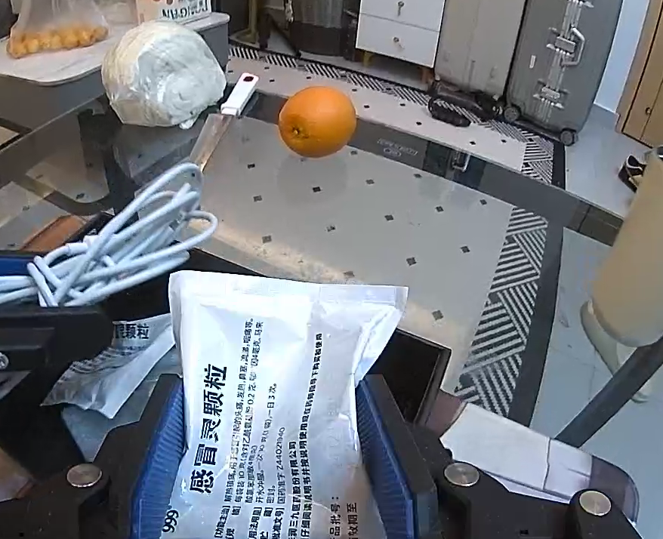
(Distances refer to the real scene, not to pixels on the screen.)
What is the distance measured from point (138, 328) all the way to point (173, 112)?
1.009 ft

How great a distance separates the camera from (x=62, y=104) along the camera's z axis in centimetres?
76.9

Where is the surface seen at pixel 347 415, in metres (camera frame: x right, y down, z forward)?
(0.005, 0.036, 0.110)

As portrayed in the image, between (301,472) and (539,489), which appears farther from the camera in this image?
(539,489)

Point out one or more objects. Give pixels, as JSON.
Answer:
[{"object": "cable", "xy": [114, 233]}]

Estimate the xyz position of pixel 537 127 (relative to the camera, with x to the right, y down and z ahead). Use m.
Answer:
(0.824, -0.550, 1.646)

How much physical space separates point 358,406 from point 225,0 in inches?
89.65

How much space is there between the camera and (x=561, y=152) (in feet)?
5.11

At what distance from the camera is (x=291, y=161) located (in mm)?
404

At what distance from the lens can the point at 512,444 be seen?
0.23 meters

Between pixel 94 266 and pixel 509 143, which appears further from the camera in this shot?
pixel 509 143

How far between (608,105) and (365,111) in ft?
4.25

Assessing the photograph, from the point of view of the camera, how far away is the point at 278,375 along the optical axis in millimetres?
118

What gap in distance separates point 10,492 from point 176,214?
0.536 ft

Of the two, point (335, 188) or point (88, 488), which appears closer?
point (88, 488)

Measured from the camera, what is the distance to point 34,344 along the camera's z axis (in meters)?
0.11

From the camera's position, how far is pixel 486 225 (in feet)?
1.23

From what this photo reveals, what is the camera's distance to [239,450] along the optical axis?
10.7 centimetres
